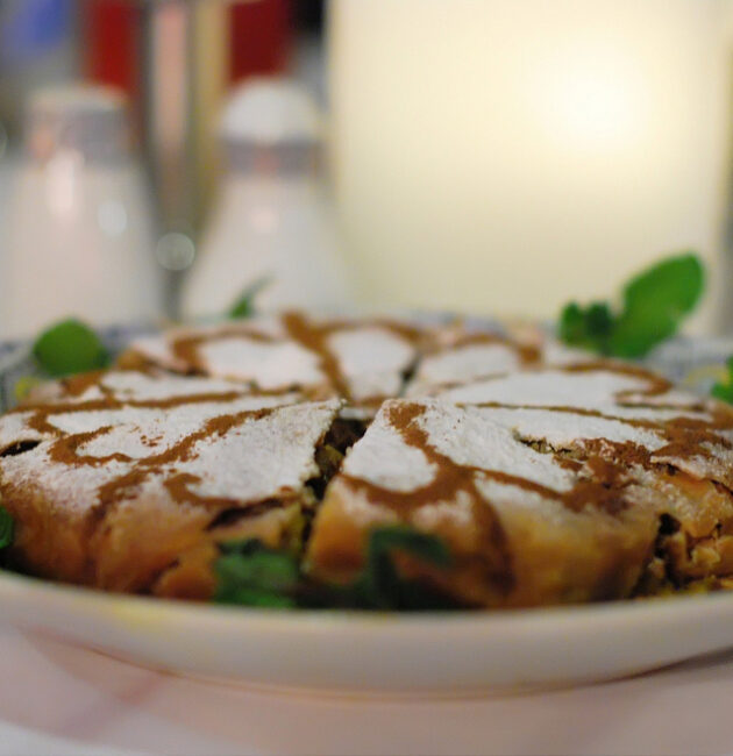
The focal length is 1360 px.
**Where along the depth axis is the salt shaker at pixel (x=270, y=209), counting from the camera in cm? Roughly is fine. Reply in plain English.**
Seen from the camera, the salt shaker at pixel (x=270, y=209) lies at a depth of 43 centimetres.

